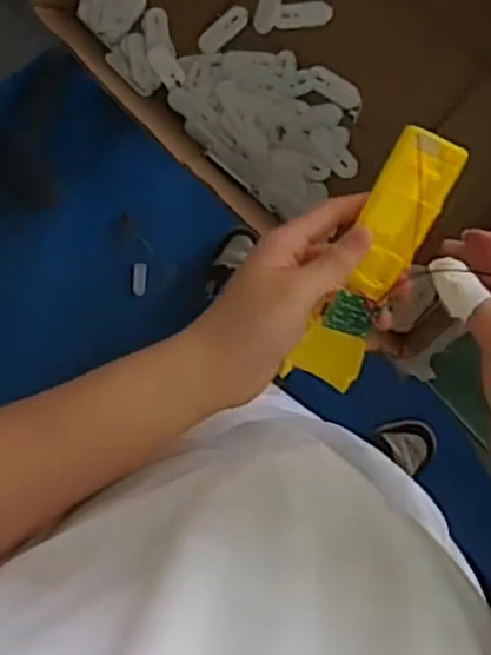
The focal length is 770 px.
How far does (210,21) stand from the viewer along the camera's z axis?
0.637 m

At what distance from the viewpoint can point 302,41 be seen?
623 mm

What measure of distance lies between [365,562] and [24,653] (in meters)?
0.171

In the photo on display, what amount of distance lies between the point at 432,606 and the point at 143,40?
49.1cm

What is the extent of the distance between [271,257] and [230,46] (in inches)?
11.46

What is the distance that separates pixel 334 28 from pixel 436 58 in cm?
8.5

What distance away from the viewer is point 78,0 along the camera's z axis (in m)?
0.638

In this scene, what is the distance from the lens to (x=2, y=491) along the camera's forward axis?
1.275 ft

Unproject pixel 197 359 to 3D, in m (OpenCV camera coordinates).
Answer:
(-0.026, 0.015, 0.403)

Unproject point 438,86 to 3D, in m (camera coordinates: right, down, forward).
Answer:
(0.156, -0.197, 0.616)

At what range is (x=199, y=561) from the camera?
30.5 cm

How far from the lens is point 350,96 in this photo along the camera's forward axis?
62.7 centimetres

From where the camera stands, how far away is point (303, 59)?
2.057 ft

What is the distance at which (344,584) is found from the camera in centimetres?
34.9

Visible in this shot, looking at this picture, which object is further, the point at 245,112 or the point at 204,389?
the point at 245,112

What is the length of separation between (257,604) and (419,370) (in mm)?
387

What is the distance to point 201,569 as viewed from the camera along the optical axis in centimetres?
30.2

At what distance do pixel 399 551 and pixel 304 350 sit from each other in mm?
123

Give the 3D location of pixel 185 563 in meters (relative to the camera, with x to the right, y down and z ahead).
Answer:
(-0.023, 0.086, 0.299)

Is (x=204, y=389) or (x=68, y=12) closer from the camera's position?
(x=204, y=389)
